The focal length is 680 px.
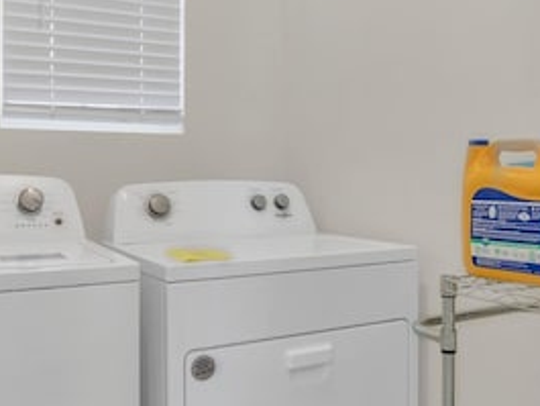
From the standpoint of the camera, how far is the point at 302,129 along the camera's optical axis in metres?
2.27

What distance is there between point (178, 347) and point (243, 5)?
1363 millimetres

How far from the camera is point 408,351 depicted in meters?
1.65

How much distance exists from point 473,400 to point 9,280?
112 cm

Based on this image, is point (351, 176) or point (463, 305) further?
point (351, 176)

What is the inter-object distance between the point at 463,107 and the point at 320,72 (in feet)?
2.00

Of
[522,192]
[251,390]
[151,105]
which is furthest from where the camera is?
[151,105]

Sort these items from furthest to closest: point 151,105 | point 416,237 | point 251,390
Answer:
point 151,105 → point 416,237 → point 251,390

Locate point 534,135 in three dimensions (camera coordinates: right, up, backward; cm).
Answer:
(59, 15, -150)

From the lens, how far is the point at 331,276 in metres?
1.51

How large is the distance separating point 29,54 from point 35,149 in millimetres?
285

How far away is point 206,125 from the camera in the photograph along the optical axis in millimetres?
2255

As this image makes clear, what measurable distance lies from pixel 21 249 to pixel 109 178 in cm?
60

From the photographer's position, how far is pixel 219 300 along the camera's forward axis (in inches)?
54.1

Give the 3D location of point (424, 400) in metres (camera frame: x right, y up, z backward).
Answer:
(0.41, -0.52, -1.82)

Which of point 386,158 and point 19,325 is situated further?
point 386,158

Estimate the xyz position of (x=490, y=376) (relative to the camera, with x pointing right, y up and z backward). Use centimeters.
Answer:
(52, -41, -163)

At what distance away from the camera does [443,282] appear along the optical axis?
4.00 feet

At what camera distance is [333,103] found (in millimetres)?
2116

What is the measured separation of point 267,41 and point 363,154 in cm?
61

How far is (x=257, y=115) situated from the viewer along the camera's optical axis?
234 cm

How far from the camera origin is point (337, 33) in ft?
6.84

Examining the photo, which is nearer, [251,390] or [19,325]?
[19,325]
